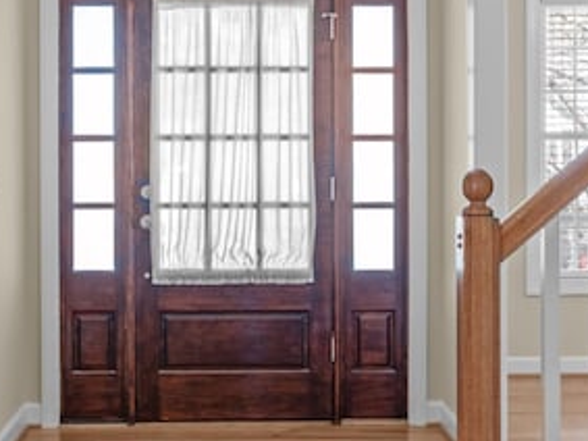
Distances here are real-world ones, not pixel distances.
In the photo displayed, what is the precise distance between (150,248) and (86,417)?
2.84ft

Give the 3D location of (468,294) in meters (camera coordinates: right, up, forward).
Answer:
(0.36, -0.15, 2.37)

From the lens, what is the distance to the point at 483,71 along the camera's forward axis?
4.68 metres

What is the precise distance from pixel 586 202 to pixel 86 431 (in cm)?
336

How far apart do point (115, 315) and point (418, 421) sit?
5.04 ft

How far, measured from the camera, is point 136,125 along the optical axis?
17.4 feet

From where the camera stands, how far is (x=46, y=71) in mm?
5261

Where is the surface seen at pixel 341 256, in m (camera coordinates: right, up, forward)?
(0.23, -0.17, 5.43)

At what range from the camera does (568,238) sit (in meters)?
6.88

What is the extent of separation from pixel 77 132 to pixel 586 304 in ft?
10.5

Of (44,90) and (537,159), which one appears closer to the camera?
(44,90)

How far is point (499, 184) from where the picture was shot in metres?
4.63

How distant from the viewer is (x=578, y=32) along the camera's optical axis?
6.73 meters

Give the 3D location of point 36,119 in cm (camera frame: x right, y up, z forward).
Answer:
(-123, 48, 527)

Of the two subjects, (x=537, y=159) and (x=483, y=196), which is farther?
(x=537, y=159)

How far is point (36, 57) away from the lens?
17.3ft

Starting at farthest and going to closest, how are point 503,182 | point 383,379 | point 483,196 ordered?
point 383,379, point 503,182, point 483,196

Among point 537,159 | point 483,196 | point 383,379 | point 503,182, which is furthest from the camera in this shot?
point 537,159

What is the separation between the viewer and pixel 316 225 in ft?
17.7

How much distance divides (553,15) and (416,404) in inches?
103

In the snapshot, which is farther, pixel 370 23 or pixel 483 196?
pixel 370 23

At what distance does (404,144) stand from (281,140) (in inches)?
23.4

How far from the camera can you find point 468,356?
2.37 metres
